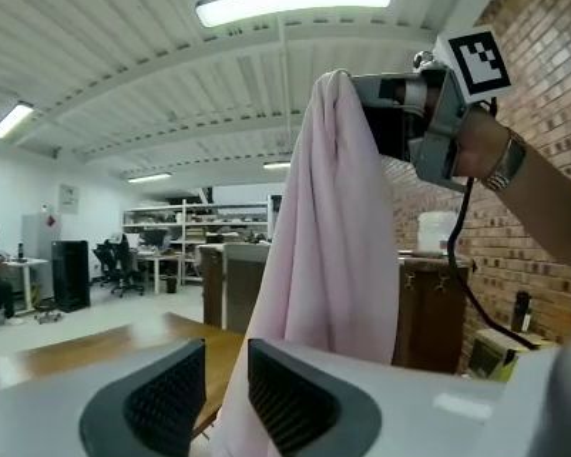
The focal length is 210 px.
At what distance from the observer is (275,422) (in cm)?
8.2

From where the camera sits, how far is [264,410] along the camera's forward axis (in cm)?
9.0

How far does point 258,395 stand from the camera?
9.5cm

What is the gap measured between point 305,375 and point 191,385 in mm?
52

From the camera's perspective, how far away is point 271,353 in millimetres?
91

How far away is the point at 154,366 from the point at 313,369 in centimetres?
6.1

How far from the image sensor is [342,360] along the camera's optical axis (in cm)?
8.2

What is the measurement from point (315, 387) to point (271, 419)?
0.04m

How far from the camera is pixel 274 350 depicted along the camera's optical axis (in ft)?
0.31

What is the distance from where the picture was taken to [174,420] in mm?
63

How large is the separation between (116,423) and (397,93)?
30.7cm

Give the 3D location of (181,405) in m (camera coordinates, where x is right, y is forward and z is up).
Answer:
(-0.040, 0.070, -0.078)

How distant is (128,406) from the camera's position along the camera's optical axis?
0.131 ft

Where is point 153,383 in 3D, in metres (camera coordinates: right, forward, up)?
(-0.042, 0.054, -0.054)

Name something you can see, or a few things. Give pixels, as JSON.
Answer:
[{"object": "garment", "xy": [336, 252]}]
